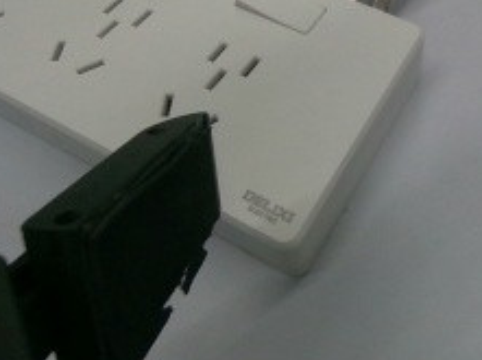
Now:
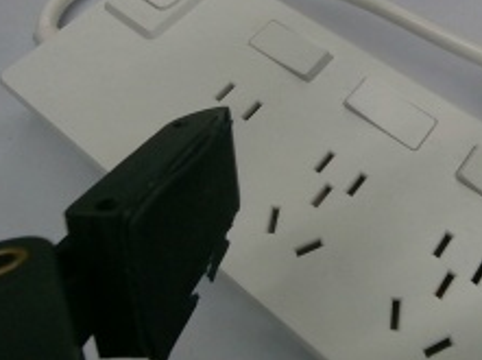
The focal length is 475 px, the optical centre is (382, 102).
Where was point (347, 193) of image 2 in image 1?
[133, 25]
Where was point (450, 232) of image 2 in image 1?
[225, 43]
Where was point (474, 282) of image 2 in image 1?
[243, 75]
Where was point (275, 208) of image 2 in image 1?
[62, 42]
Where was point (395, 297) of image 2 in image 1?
[169, 93]
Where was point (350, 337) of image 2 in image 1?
[123, 126]
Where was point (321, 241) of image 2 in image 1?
[103, 61]
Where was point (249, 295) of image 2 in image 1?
[30, 111]
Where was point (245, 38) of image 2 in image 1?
out of view
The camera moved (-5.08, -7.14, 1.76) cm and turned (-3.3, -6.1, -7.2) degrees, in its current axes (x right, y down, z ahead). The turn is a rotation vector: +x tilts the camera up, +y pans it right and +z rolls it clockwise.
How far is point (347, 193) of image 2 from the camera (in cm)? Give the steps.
Same point in image 1: (133, 25)
Lens distortion: small
Corrected for the turn = (133, 25) rotated by (3.3, 6.1, 7.2) degrees = (204, -26)
Disparity in y = -26 - 193 = -219 px
Pixels from centre = -26 - 102 = -128 px
Depth = (focal length * move down - pixels from centre * move ahead) / disparity = (475 * (-7.14) - (-128) * 1.76) / (-219) = (-3391.5 - (-225.28)) / (-219) = -3166.22 / (-219) = 14.5 cm
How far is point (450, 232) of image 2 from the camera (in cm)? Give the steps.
Same point in image 1: (225, 43)
Lens distortion: small
Corrected for the turn = (225, 43) rotated by (3.3, 6.1, 7.2) degrees = (288, 1)
Disparity in y = 1 - 232 = -231 px
Pixels from centre = 1 - 102 = -101 px
Depth = (focal length * move down - pixels from centre * move ahead) / disparity = (475 * (-7.14) - (-101) * 1.76) / (-231) = (-3391.5 - (-177.76)) / (-231) = -3213.74 / (-231) = 13.9 cm
